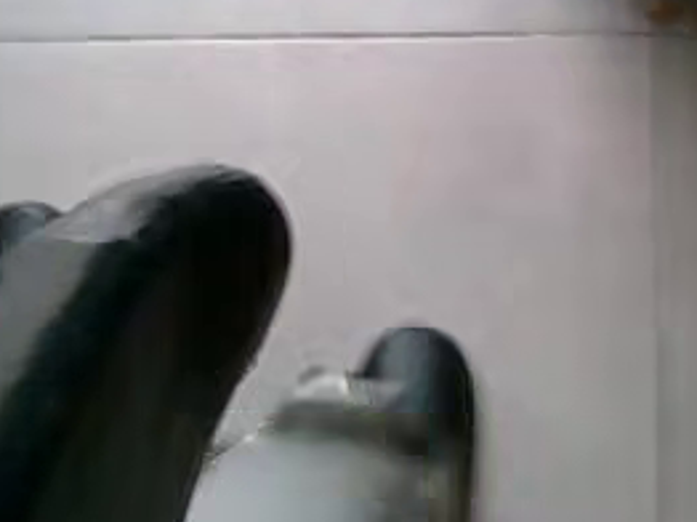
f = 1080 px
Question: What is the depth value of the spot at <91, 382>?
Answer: 7.0 centimeters

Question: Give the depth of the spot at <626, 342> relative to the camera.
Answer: 64.0 centimeters

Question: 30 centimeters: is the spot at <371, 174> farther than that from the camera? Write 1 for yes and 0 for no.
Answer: 1

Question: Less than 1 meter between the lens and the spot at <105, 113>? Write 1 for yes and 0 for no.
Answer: 1

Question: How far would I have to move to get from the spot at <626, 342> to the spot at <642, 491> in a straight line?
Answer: 8.9 centimeters

